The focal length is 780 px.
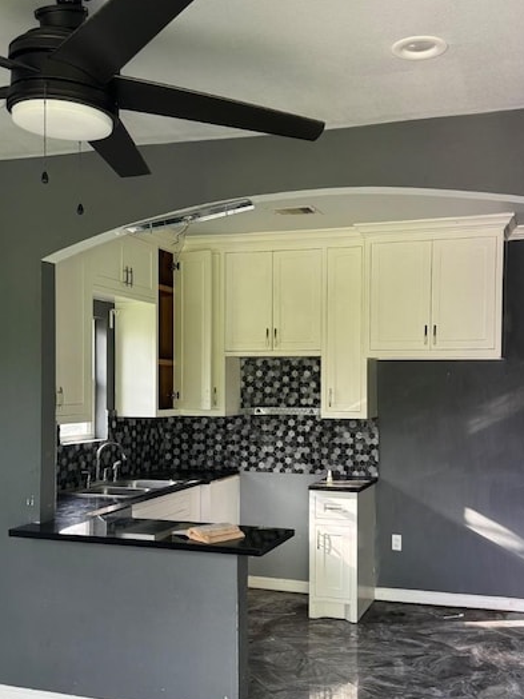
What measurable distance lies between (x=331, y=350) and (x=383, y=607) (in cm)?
183

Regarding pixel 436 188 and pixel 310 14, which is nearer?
pixel 310 14

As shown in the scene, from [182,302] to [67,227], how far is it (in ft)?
6.96

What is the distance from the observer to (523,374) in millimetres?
5218

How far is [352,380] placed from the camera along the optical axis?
5.31 m

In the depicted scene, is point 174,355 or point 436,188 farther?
point 174,355

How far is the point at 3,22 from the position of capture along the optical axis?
245cm

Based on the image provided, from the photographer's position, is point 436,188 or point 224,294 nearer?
point 436,188

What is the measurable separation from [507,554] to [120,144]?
160 inches

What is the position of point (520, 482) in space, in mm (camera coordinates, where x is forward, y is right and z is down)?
(5181, 1755, 901)

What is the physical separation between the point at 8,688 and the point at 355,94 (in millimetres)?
3074

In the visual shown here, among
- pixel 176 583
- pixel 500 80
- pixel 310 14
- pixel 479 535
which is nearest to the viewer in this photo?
pixel 310 14

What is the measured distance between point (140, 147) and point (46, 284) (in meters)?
0.80

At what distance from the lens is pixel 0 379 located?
3.78m

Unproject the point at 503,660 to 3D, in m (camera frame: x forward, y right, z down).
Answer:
(4.22, 1.35, 1.74)

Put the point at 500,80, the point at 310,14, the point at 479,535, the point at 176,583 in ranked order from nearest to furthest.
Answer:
the point at 310,14 < the point at 500,80 < the point at 176,583 < the point at 479,535

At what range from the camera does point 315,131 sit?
2207 millimetres

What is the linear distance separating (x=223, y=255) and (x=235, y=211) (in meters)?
2.36

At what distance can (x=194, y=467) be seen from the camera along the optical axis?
19.9ft

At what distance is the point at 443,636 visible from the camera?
15.3ft

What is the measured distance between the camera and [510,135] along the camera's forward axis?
301 cm

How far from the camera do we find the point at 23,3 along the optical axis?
2322mm

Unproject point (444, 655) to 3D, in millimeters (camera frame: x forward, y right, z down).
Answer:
(4320, 1040, 1744)
